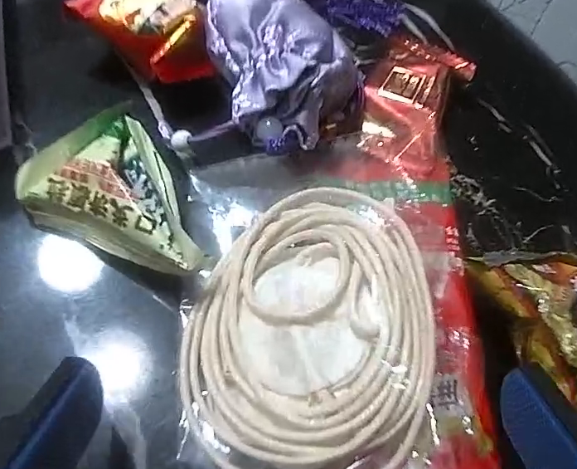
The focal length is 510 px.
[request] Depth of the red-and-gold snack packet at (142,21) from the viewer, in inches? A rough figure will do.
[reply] 7 inches
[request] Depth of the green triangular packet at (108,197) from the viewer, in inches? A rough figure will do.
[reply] 5 inches
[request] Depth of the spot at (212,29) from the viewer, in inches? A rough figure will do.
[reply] 6 inches
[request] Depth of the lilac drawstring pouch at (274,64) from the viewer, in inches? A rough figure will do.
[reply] 6 inches
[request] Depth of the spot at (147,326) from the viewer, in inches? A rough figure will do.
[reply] 6 inches
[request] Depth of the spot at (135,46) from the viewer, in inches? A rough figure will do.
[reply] 7 inches
